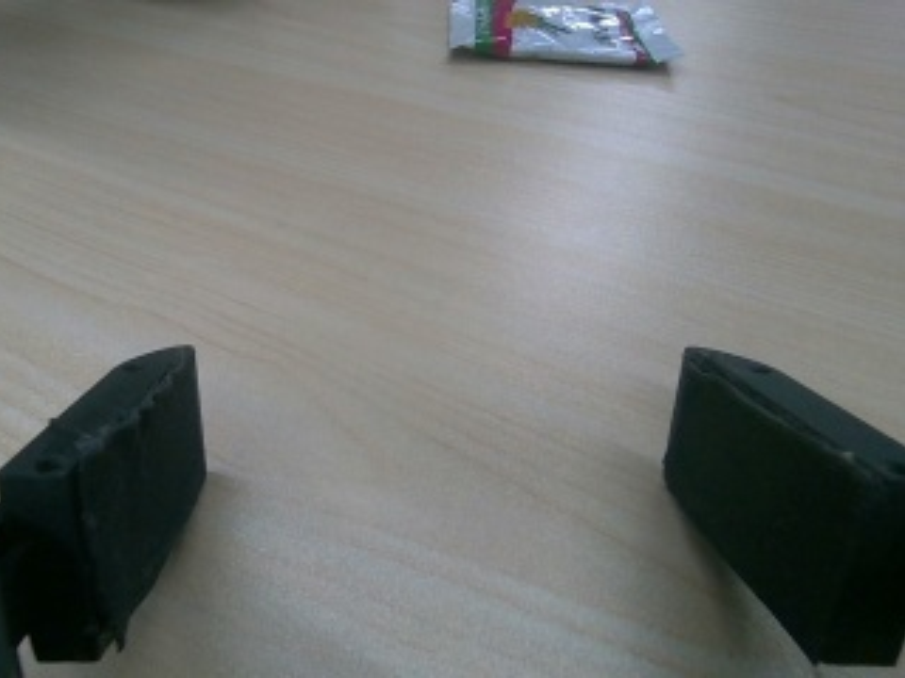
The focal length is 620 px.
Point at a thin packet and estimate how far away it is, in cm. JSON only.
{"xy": [513, 29], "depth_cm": 22.6}
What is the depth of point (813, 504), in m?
0.06
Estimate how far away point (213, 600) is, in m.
0.09
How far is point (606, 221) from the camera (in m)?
0.16
